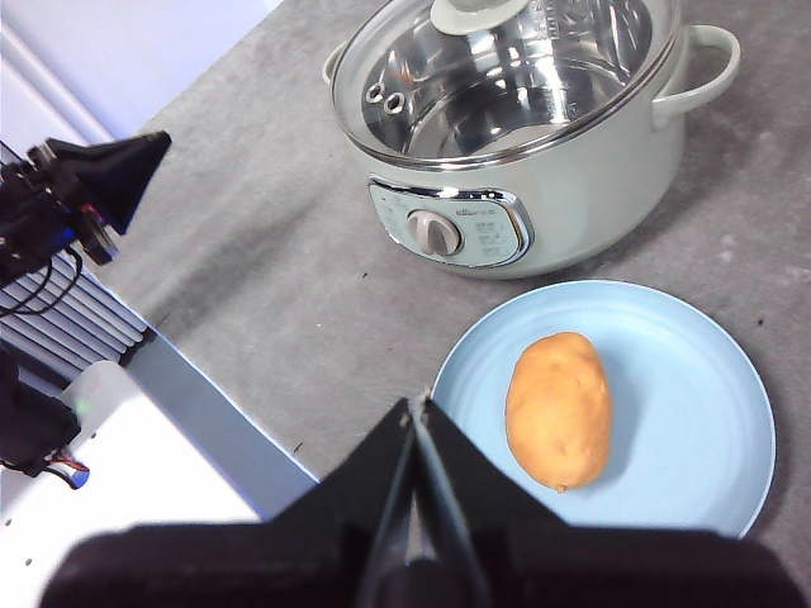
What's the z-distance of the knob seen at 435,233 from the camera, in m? about 0.383 m
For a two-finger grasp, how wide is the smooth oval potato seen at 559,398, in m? about 0.059 m
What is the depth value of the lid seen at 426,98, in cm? about 47.0 cm
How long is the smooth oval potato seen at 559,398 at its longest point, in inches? about 3.6 in
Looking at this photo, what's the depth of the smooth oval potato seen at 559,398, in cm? about 31.9 cm
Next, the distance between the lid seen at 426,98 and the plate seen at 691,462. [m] about 0.331 m
